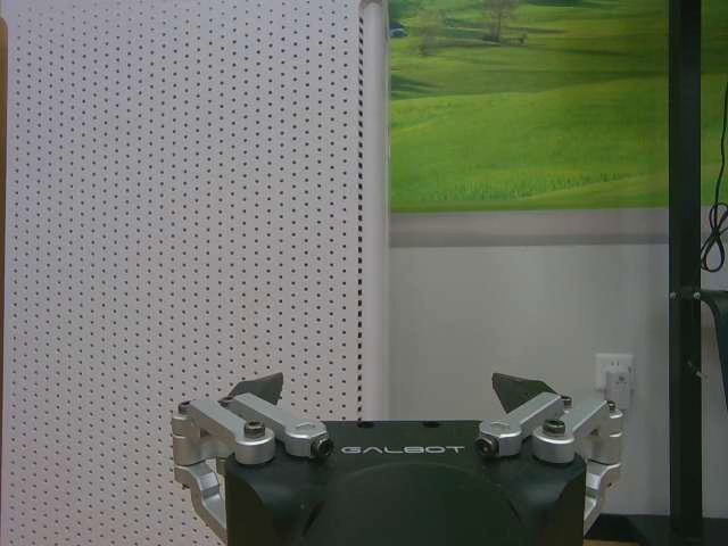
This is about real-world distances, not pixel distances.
Question: What's the spatial distance between pixel x=572, y=341 and pixel x=61, y=441? Round it. Write numbers in words.
Answer: One hundred two centimetres

Question: Looking at this photo, what's the depth of pixel x=348, y=267? Round it. Write numbers in words.
Answer: Fifty-nine centimetres

Question: Which is at less depth: pixel x=572, y=341 or pixel x=288, y=108?
Answer: Pixel x=288, y=108

